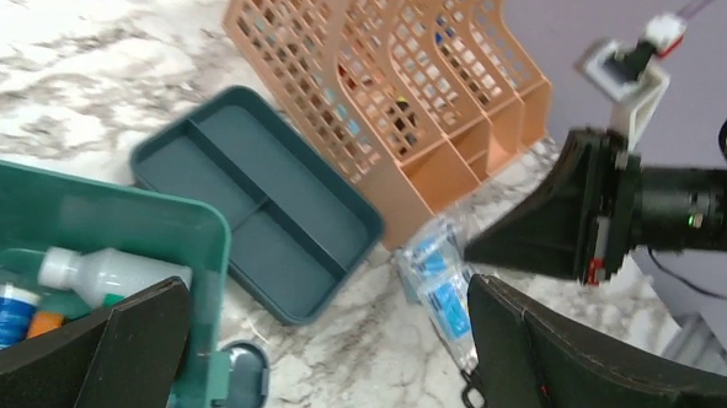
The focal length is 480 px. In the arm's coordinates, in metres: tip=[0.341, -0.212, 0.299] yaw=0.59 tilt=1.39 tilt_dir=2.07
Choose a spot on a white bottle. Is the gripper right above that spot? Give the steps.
White bottle: at (95, 275)
Going straight down, the gripper lands at: (215, 376)
Error right in the image ~ -0.078 m
Error up in the image ~ 0.078 m
Image right, in the arm's axes = (cos(yaw), sin(yaw)) = (cos(0.59), sin(0.59)) = (0.831, 0.556)
Image up, in the arm's axes = (-sin(yaw), cos(yaw)) = (-0.556, 0.831)
Move = error right * image right + error up * image up = -0.078 * (0.831, 0.556) + 0.078 * (-0.556, 0.831) = (-0.108, 0.021) m
New position = tip + move = (0.341, -0.212) + (-0.108, 0.021) = (0.233, -0.191) m
Length of the move = sqrt((-0.108)**2 + 0.021**2) = 0.110 m
Lined up (within 0.02 m)? 0.110 >= 0.02, so no
